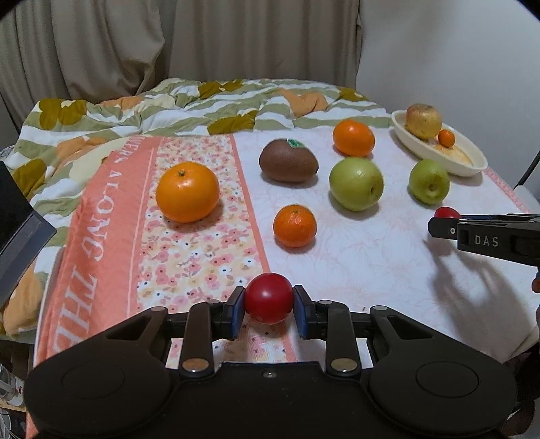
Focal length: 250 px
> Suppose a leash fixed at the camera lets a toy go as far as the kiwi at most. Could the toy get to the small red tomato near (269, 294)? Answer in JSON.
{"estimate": "yes"}
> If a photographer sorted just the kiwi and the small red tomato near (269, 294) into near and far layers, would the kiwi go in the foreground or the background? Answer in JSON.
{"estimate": "the background"}
